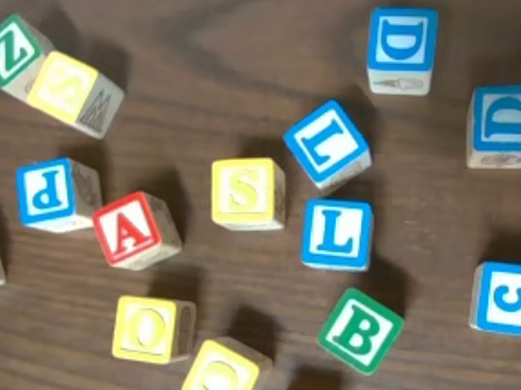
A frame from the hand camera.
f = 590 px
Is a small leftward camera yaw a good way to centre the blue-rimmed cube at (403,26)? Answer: no
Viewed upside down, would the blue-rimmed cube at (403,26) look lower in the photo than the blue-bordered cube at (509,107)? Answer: yes
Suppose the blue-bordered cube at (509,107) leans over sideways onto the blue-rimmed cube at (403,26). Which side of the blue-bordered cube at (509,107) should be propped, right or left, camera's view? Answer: left
